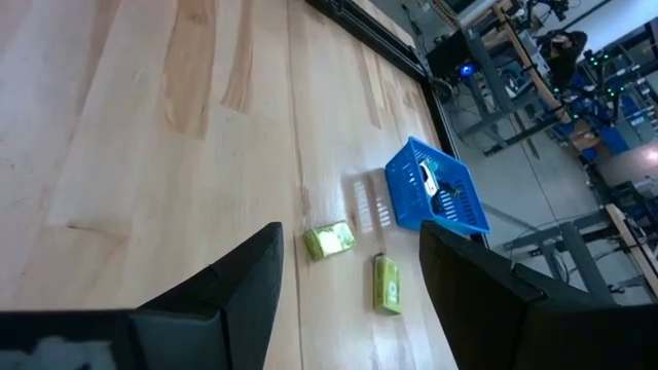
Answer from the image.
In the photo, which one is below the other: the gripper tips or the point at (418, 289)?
the point at (418, 289)
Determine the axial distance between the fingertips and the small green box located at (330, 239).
around 0.179 m
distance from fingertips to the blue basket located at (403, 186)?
around 0.330 m
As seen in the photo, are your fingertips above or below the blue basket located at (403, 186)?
below
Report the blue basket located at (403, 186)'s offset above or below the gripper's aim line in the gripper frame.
down by 0.099 m
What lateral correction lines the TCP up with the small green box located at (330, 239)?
left by 0.009 m
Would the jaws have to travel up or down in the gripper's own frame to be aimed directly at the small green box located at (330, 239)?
down
